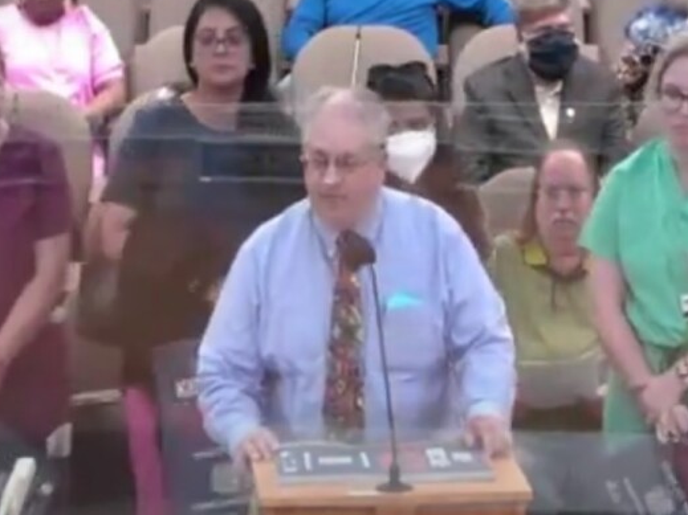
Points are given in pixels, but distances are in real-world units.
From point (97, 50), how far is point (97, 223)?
2.37m

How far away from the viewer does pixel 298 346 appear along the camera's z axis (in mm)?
3036

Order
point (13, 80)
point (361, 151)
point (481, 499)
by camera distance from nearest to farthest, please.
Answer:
point (481, 499)
point (361, 151)
point (13, 80)

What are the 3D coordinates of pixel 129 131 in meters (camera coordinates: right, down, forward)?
(-0.38, -0.22, 3.56)

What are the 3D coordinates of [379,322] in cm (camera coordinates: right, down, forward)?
(5, 10, 303)

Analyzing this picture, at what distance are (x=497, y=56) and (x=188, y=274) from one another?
7.07ft

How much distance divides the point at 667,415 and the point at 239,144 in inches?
34.2

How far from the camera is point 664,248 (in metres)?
3.34

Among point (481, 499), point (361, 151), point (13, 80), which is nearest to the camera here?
point (481, 499)

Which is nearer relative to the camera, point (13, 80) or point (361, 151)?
point (361, 151)

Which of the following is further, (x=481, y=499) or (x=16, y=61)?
(x=16, y=61)

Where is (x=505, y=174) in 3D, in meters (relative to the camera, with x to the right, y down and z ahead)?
(0.29, -0.15, 3.54)

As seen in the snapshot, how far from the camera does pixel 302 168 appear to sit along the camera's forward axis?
3.30 metres

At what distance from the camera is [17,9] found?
575cm

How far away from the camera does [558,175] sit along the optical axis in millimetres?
3509

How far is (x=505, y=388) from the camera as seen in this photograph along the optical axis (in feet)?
9.83

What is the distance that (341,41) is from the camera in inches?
214

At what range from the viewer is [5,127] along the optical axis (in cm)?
343

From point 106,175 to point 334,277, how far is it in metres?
0.56

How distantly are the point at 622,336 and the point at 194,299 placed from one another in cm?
74

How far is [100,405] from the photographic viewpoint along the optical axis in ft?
11.4

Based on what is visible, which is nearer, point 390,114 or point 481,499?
point 481,499

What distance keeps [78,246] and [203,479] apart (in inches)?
18.0
